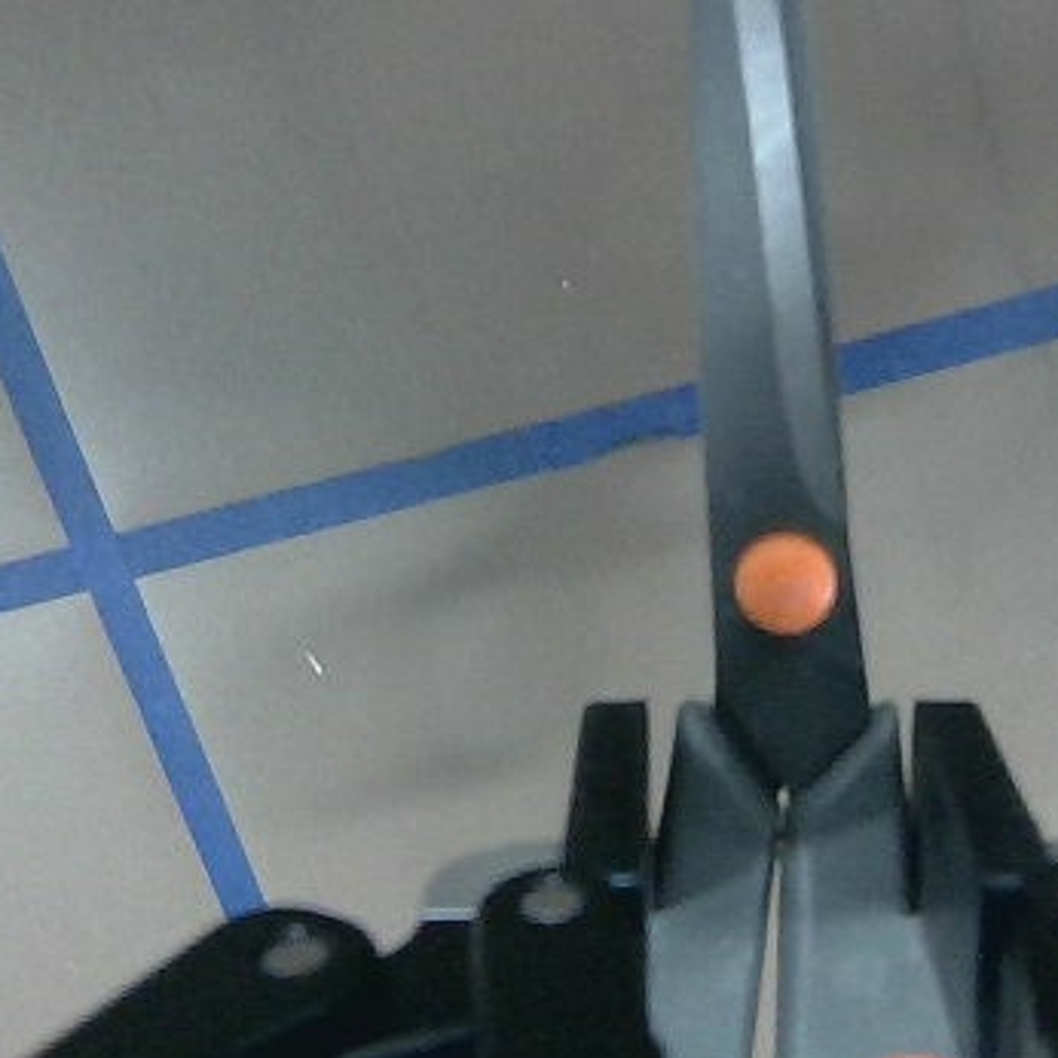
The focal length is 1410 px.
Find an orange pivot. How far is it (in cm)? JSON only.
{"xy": [787, 570], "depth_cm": 14.1}
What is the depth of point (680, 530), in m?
0.274
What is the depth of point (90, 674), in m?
0.286
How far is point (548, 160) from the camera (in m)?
0.261
